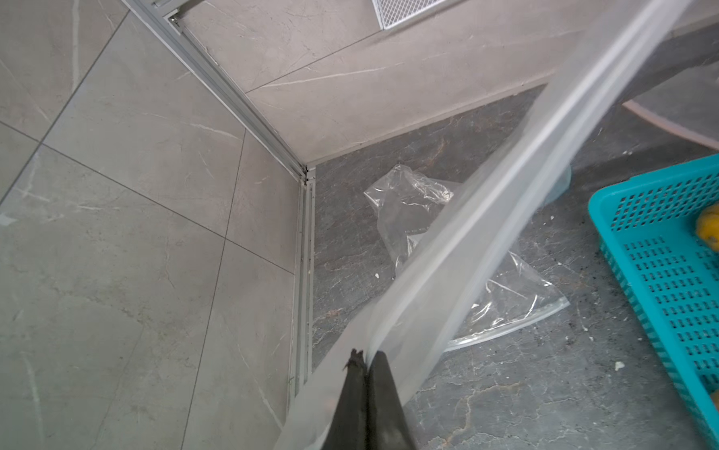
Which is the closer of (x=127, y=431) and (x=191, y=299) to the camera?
(x=127, y=431)

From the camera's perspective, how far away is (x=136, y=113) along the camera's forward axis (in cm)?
40.7

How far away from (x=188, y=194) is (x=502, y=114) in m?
0.637

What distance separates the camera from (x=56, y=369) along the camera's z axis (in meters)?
0.284

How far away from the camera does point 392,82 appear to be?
23.02 inches

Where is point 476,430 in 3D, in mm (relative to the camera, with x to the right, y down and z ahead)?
(170, 276, 391)

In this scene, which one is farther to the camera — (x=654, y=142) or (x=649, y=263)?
(x=654, y=142)

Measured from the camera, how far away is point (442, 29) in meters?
0.502

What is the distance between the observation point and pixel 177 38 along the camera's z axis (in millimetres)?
473

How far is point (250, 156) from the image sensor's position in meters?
0.622

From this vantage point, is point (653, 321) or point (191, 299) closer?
point (653, 321)

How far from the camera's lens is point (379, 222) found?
588 millimetres

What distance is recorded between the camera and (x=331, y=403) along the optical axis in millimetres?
126

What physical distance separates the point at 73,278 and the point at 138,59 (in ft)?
1.051

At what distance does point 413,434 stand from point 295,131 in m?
0.636

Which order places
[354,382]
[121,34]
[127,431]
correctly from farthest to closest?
[121,34] → [127,431] → [354,382]

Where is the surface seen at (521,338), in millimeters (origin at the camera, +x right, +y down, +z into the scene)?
(250, 163, 410)

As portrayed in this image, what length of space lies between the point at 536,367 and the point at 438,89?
0.536m

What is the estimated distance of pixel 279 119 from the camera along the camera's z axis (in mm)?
658

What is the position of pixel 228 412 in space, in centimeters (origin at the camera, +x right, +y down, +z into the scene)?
(-20.5, 27.6, 44.2)

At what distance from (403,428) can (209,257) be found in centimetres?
48.2

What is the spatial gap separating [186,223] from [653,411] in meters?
0.689

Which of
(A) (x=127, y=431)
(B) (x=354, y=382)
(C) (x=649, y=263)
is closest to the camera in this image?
(B) (x=354, y=382)
